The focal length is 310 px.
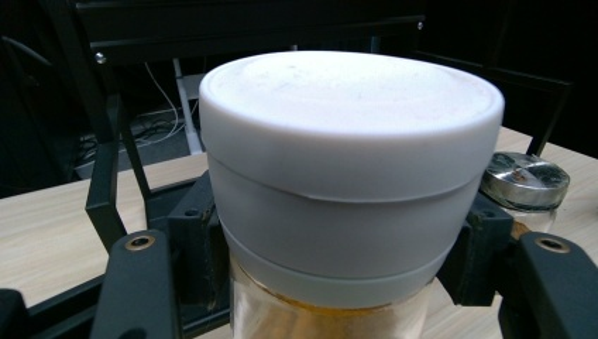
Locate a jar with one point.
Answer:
[332, 311]

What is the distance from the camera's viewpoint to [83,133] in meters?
1.911

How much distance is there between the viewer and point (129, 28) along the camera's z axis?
0.932 ft

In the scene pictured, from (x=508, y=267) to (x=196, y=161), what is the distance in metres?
0.446

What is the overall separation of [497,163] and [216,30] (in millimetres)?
285

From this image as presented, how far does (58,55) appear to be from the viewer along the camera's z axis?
1.693 meters

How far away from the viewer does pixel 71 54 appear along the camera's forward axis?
0.591 ft

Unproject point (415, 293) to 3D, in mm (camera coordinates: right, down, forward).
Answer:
(26, 28, 68)

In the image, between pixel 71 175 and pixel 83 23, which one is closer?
pixel 83 23

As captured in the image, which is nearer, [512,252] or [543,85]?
[512,252]

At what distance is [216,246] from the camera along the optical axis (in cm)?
7.7

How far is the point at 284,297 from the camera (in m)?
0.066

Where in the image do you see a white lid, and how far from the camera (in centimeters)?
(349, 120), 4.7 centimeters

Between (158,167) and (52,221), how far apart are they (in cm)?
14.6

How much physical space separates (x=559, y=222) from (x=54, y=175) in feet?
5.526

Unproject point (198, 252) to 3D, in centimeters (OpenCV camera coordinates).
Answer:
(-2.4, 2.0, 7.3)

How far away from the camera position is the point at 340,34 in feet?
1.213

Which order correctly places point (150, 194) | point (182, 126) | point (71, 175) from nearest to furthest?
1. point (150, 194)
2. point (71, 175)
3. point (182, 126)

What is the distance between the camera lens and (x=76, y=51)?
0.181 meters
